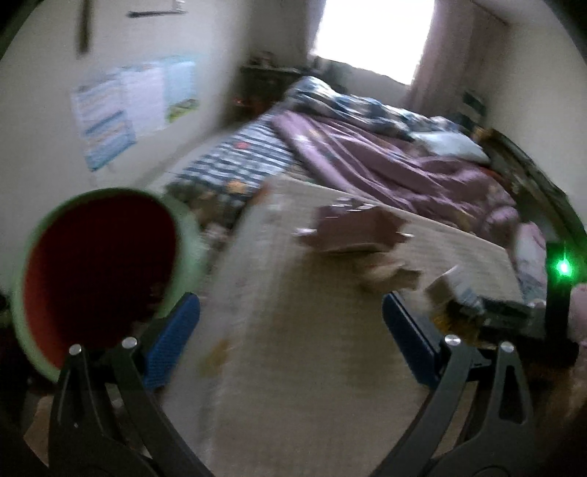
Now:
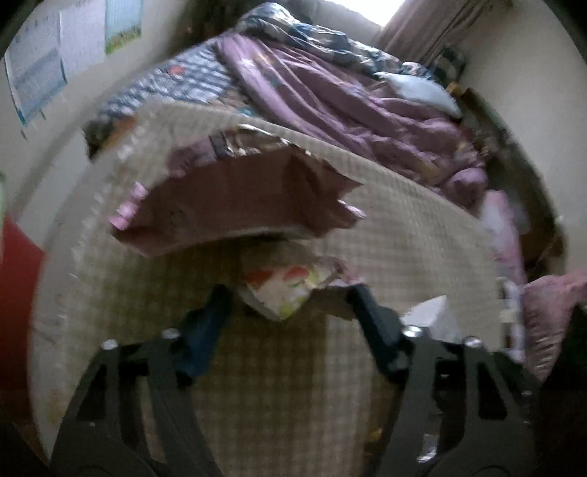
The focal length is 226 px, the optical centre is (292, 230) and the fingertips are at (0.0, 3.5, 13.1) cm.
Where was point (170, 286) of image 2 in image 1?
[314, 274]
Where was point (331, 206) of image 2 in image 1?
[396, 234]
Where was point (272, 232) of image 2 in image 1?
[370, 245]
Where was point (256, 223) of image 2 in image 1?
[363, 241]
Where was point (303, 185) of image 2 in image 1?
[384, 224]
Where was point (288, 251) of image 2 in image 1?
[379, 256]
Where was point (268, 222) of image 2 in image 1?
[368, 241]
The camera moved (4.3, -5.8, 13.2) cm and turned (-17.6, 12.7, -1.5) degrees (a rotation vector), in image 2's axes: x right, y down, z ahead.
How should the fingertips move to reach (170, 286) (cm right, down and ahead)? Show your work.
Same point in image 1: (314, 274)
Lens distortion: too large to triangulate
Estimated depth ~ 11.4 cm
Right of the camera ~ -7.0 cm
Down from the camera ~ 3.2 cm
Offset = (right, down, depth) - fingertips = (-7.0, 3.2, 11.4) - (0.0, 3.5, 13.1) = (-7.0, -0.3, -1.7) cm
Would closing now pinch that exact spot? no
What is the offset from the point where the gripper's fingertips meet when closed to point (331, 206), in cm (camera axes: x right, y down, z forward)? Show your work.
Same point in image 1: (396, 234)
Lens distortion: small
Without the rotation = (396, 234) rotated by (17.6, -12.7, 1.5) degrees = (343, 167)
Parallax in y = 167 - 206 = -39 px
Pixels from centre = 167 - 230 = -63 px
Depth = (focal length * move down - pixels from centre * move ahead) / parallax = (226 * (-5.8) - (-63) * 13.2) / (-39) = (-1310.8 - (-831.6)) / (-39) = -479.2 / (-39) = 12.3 cm
Right of the camera = (x - centre x) * depth / focal length = (331 - 292) * 12.3 / 226 = 2.1 cm
Down from the camera = (y - centre y) * depth / focal length = (206 - 230) * 12.3 / 226 = -1.3 cm
Offset = (right, down, depth) - fingertips = (2.1, -1.3, 12.3) - (0.0, 3.5, 13.1) = (2.1, -4.8, -0.8) cm
Would closing now pinch that exact spot? no
